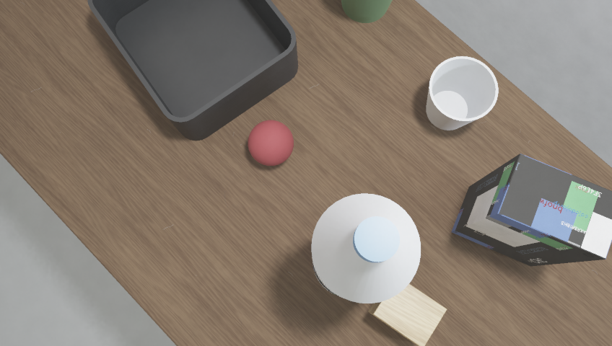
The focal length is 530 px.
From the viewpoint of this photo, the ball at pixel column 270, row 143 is 632 millimeters away.
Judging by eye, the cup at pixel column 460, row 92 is 690 millimeters from the camera.
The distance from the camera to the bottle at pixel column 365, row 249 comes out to 351 millimeters.
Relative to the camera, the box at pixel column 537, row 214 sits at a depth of 491 millimeters.
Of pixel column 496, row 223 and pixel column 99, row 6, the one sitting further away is pixel column 99, row 6.
